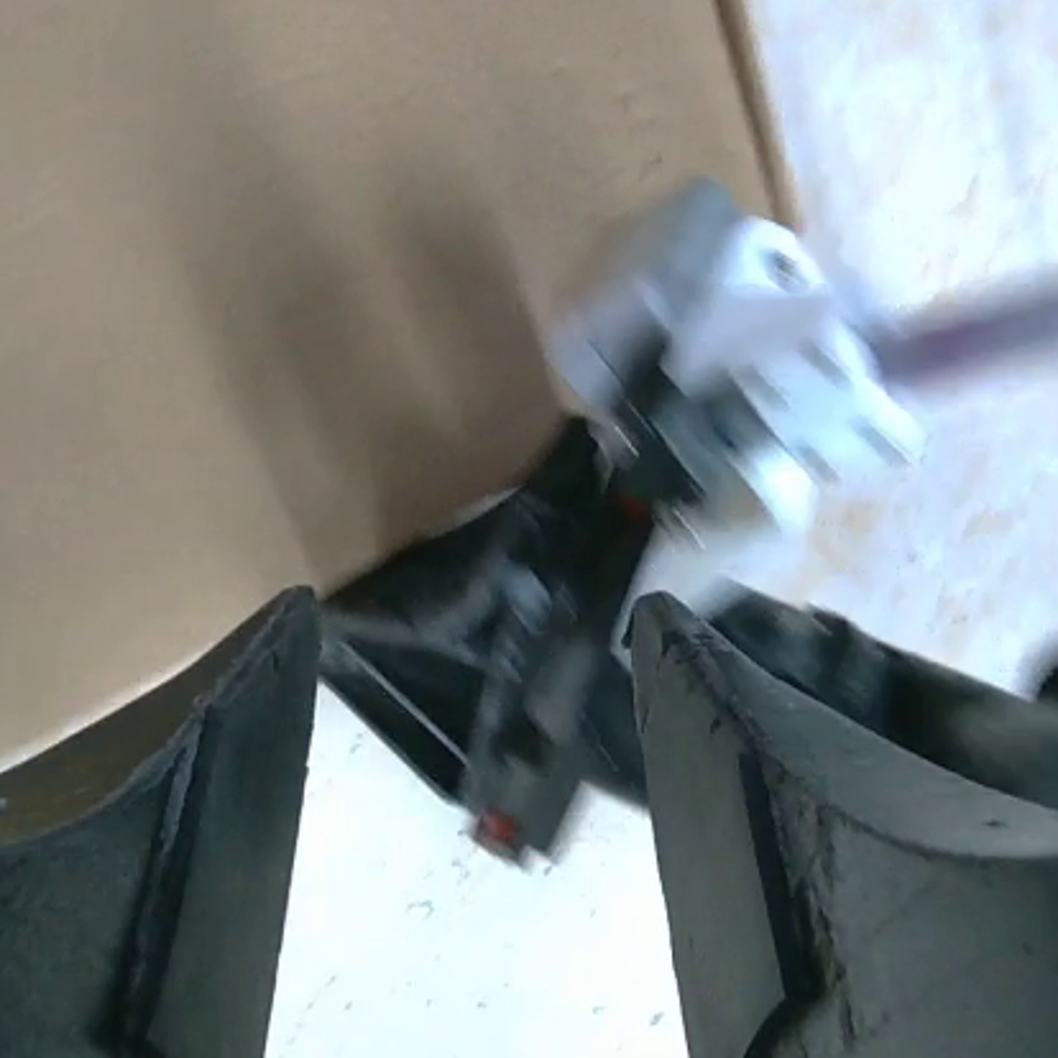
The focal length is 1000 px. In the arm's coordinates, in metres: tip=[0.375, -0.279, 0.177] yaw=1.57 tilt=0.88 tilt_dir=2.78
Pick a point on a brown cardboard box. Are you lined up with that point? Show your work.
Brown cardboard box: at (123, 231)
Where the gripper would land if lowered vertically: (287, 525)
Gap right in the picture ≈ -0.044 m
Gap up in the picture ≈ 0.080 m
Picture right, in the arm's axes = (cos(yaw), sin(yaw)) = (cos(1.57), sin(1.57)) = (0.001, 1.000)
Picture up, in the arm's axes = (-sin(yaw), cos(yaw)) = (-1.000, 0.001)
Move = gap right × picture right + gap up × picture up = -0.044 × (0.001, 1.000) + 0.080 × (-1.000, 0.001) = (-0.080, -0.044) m
Goal = tip + move = (0.375, -0.279) + (-0.080, -0.044) = (0.295, -0.323) m
Length of the move = √((-0.080)² + (-0.044)²) = 0.091 m
Lined up (within 0.02 m)? 0.091 ≥ 0.02, so no
